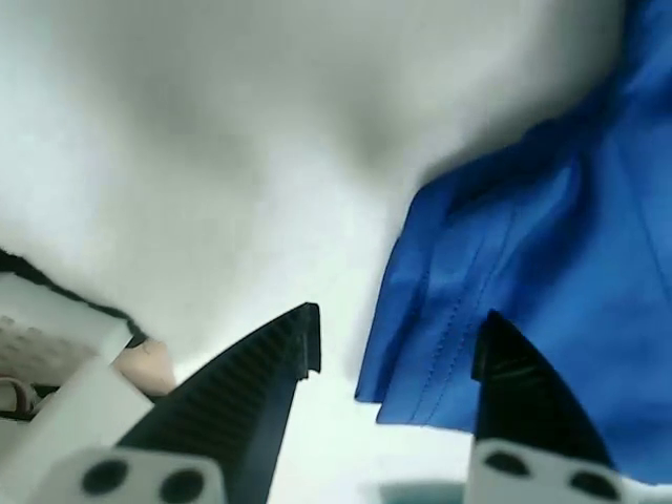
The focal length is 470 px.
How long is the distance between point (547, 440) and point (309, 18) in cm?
11.1

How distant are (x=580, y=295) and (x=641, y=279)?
1.8 centimetres

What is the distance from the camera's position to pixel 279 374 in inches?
4.05

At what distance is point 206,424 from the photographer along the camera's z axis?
0.086 m

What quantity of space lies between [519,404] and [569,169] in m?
0.069

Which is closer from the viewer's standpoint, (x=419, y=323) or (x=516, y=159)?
(x=516, y=159)

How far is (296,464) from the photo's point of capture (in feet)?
0.694

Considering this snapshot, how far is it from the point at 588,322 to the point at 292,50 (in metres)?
0.123

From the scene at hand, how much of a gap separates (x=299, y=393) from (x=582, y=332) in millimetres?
106

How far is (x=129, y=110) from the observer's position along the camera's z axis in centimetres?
14.2

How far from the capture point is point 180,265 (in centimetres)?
16.6

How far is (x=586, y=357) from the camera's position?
0.160 metres

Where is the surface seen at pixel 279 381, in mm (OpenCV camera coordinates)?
(-15, 28, 103)

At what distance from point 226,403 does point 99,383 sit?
110mm

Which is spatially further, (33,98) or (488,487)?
(33,98)

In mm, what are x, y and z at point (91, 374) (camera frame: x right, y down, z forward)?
(-94, 45, 175)

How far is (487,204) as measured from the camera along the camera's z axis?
0.137 m

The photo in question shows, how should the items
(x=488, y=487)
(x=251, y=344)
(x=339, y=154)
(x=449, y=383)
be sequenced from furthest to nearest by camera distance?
(x=449, y=383), (x=339, y=154), (x=251, y=344), (x=488, y=487)

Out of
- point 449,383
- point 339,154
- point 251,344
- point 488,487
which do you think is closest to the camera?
point 488,487

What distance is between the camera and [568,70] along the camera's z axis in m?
0.120

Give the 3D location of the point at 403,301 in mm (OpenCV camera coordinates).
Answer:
(19, 17, 159)

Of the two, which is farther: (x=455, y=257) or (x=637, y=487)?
(x=637, y=487)

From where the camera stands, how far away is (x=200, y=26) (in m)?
0.127
